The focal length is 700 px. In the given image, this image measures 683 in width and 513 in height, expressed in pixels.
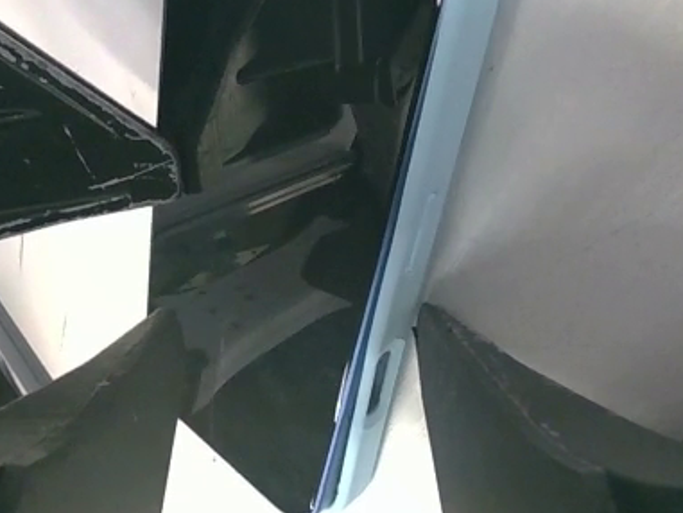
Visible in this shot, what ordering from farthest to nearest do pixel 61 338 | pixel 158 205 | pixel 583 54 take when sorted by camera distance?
pixel 61 338, pixel 158 205, pixel 583 54

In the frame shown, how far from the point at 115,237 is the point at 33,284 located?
0.304ft

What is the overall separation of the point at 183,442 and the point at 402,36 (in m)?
0.183

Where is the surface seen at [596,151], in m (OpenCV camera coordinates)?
(0.041, -0.017, 0.115)

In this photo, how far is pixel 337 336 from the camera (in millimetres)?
148

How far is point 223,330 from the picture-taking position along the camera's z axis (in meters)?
0.176

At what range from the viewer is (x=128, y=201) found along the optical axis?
15.8 centimetres

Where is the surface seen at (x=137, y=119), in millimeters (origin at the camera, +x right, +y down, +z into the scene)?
(-46, -31, 155)

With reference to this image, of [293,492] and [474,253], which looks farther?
[293,492]

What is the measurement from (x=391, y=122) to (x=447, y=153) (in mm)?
12

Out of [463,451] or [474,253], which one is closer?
[463,451]

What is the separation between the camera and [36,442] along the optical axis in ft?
0.256

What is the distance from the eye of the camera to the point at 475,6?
11.0 cm

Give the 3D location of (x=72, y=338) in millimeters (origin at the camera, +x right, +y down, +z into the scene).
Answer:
(-114, 34, 292)

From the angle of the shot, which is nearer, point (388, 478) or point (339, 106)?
point (339, 106)

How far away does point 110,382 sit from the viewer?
9.8 cm

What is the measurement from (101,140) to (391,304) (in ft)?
0.237

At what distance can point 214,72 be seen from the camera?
0.148 metres

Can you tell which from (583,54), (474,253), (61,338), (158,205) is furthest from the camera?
(61,338)

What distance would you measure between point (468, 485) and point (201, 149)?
0.094 meters

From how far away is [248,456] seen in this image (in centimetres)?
18.4

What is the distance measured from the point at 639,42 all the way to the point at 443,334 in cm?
5.8

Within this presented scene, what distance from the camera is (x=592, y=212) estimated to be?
11.9 cm
